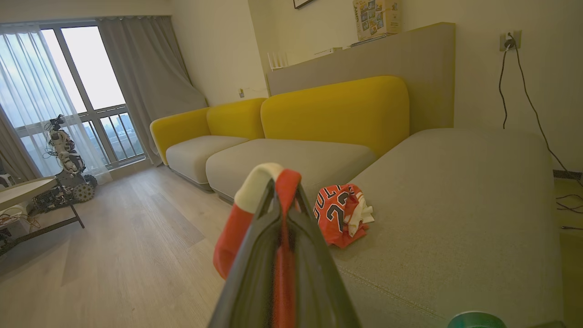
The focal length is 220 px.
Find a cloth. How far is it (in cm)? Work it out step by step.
Location: (343, 213)
Edge pixels: (326, 187), (357, 238)
Span in pixels = √((357 - 326)² + (238 - 187)²) = 60 px
Real span ≈ 14.0 cm
Distance from the camera = focal length · real span / span in pixels = 220 · 14.0 / 60 = 51.3 cm
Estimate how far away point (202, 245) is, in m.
1.242
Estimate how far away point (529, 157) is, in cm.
69.6
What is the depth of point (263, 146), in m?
1.585
